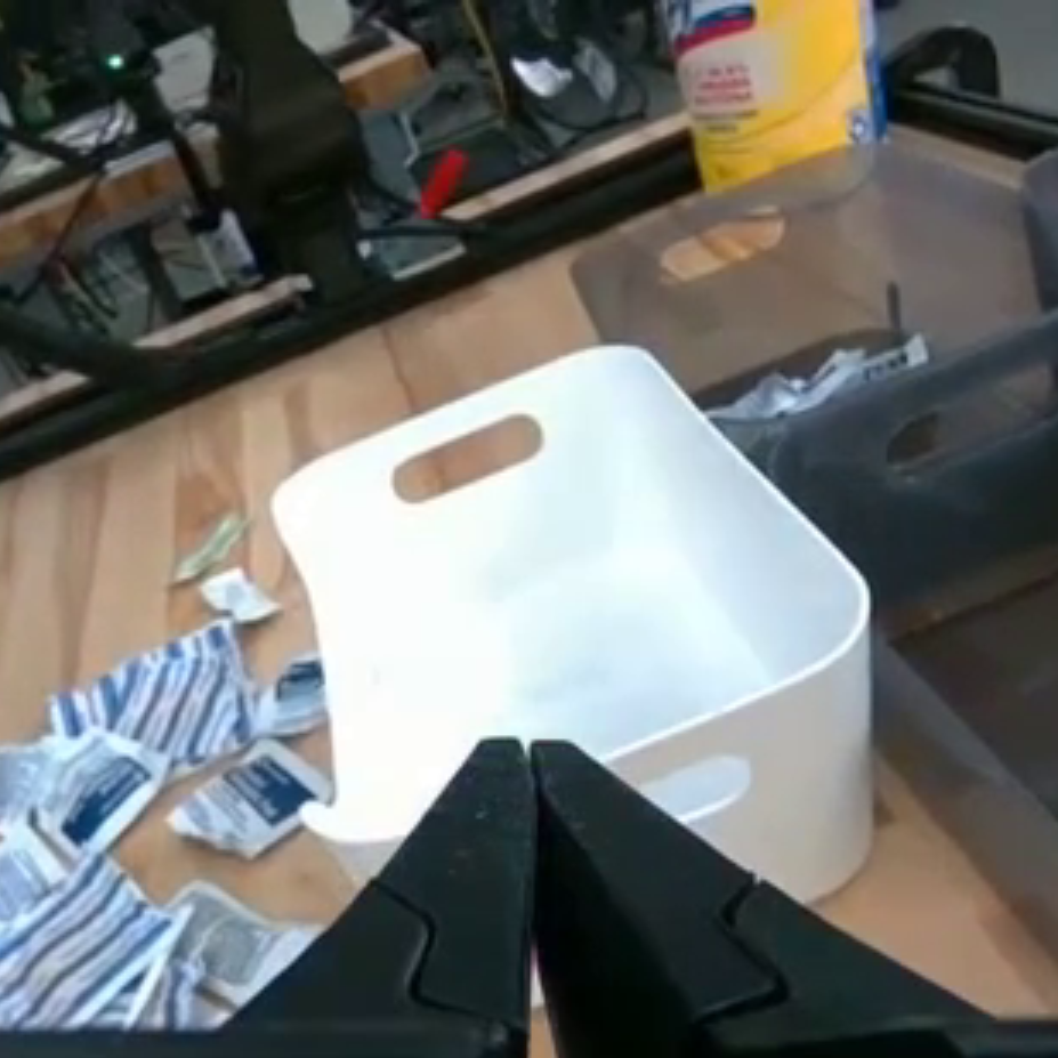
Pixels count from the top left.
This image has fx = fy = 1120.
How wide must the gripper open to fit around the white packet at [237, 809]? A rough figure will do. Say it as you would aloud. Four centimetres
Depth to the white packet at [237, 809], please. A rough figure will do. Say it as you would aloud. Thirty-eight centimetres
